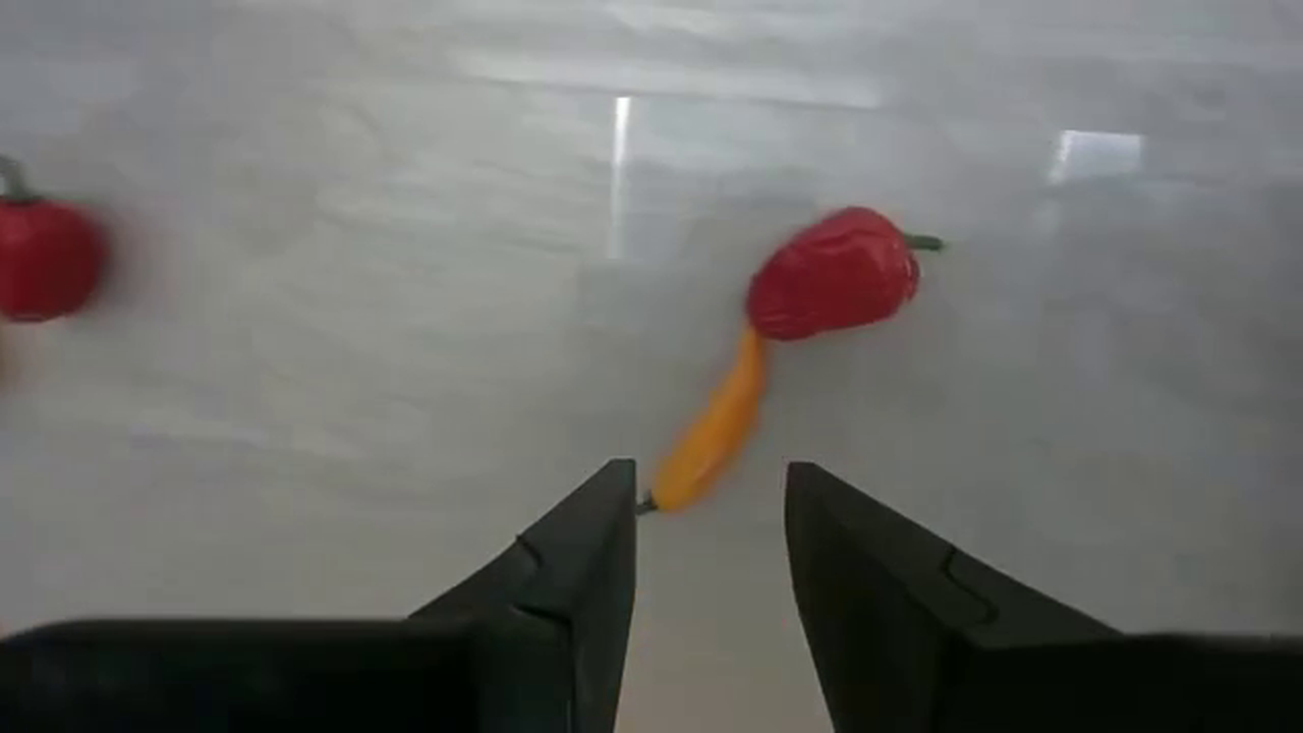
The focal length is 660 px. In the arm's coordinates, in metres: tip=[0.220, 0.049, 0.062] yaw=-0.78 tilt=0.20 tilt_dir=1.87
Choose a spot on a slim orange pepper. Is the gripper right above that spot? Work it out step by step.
Slim orange pepper: pixel (711, 440)
Going straight down, the gripper lands at: (737, 373)
Gap right in the picture ≈ -0.006 m
Gap up in the picture ≈ -0.018 m
Picture right, in the arm's axes = (cos(yaw), sin(yaw)) = (cos(-0.78), sin(-0.78)) = (0.711, -0.703)
Picture up, in the arm's axes = (-sin(yaw), cos(yaw)) = (0.703, 0.711)
Move = gap right · picture right + gap up · picture up = -0.006 · (0.711, -0.703) + (-0.018) · (0.703, 0.711) = (-0.017, -0.009) m
Goal = tip + move = (0.220, 0.049) + (-0.017, -0.009) = (0.203, 0.040) m
Length of the move = √((-0.017)² + (-0.009)²) = 0.019 m
Lined up (within 0.02 m)? 0.019 < 0.02, so yes
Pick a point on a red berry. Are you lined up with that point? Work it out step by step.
Red berry: pixel (833, 273)
Going straight down, the gripper lands at: (737, 373)
Gap right in the picture ≈ 0.021 m
Gap up in the picture ≈ 0.027 m
Picture right, in the arm's axes = (cos(yaw), sin(yaw)) = (cos(-0.78), sin(-0.78)) = (0.711, -0.703)
Picture up, in the arm's axes = (-sin(yaw), cos(yaw)) = (0.703, 0.711)
Move = gap right · picture right + gap up · picture up = 0.021 · (0.711, -0.703) + 0.027 · (0.703, 0.711) = (0.034, 0.004) m
Goal = tip + move = (0.220, 0.049) + (0.034, 0.004) = (0.254, 0.053) m
Length of the move = √(0.034² + 0.004²) = 0.034 m
Lined up (within 0.02 m)? 0.034 ≥ 0.02, so no
